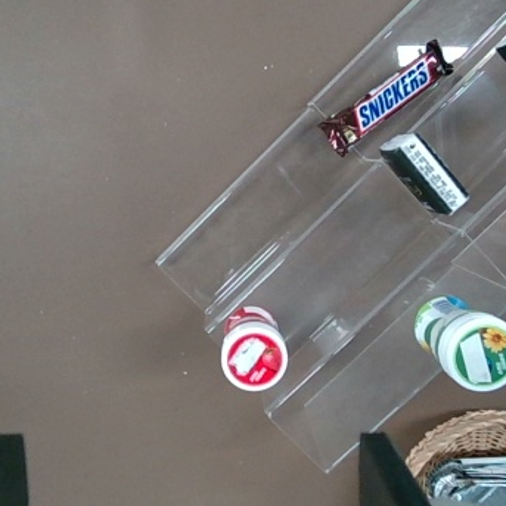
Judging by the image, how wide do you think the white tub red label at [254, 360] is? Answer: 39 millimeters
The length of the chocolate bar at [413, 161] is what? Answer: 75 millimeters
